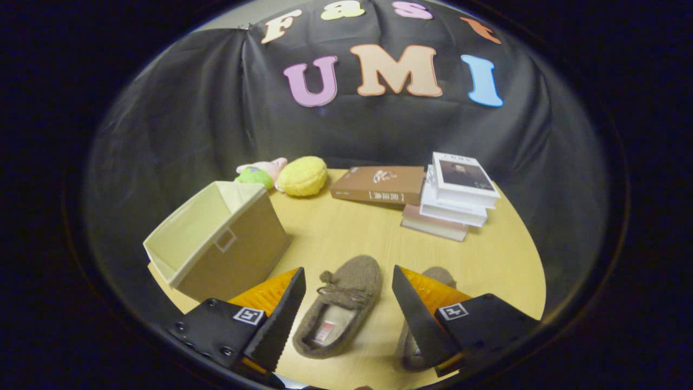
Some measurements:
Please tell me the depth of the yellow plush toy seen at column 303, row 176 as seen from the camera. 51.3 centimeters from the camera.
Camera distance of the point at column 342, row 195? I'd say 51.7 centimeters.
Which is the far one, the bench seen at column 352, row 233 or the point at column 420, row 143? The point at column 420, row 143 is the more distant one.
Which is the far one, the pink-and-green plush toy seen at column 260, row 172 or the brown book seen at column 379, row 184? My answer is the pink-and-green plush toy.
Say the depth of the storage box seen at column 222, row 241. The camera is 21.3 centimeters from the storage box seen at column 222, row 241.
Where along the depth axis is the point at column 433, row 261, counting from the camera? Roughly 30.9 centimeters.
